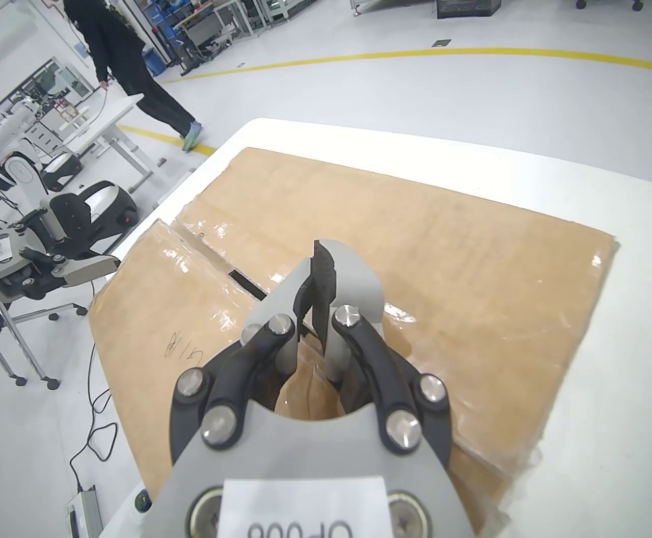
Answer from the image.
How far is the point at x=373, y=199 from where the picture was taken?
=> approximately 16.2 cm
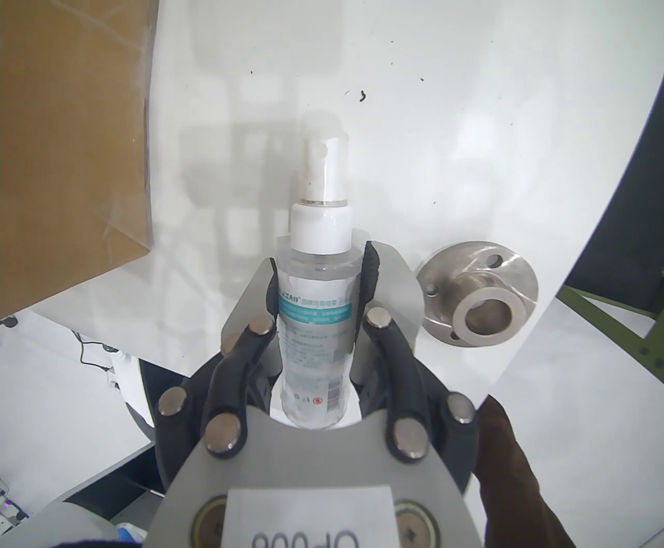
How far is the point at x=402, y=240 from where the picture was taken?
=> approximately 12.3 cm
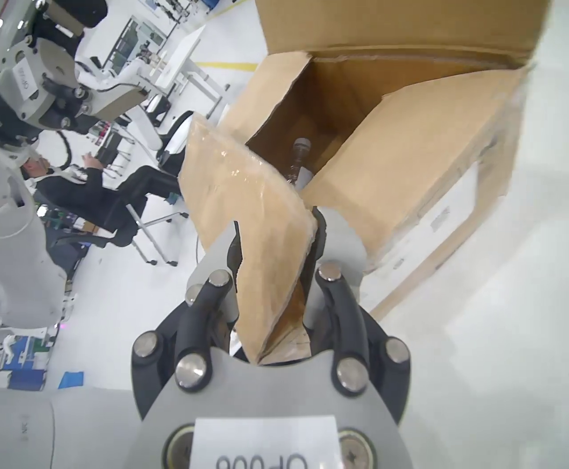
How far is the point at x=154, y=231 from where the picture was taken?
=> approximately 230.2 cm
